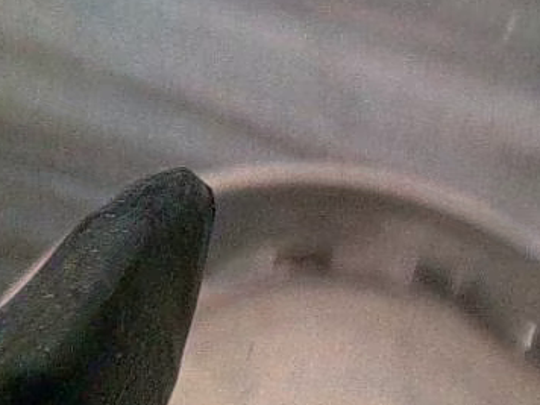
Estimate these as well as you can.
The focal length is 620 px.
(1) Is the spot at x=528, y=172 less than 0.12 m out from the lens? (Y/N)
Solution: N
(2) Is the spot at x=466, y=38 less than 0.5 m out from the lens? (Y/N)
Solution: Y
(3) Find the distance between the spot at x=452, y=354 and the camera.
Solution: 0.166 m
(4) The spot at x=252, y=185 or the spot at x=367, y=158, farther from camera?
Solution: the spot at x=367, y=158
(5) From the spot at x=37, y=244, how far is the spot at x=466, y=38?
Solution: 0.248 m
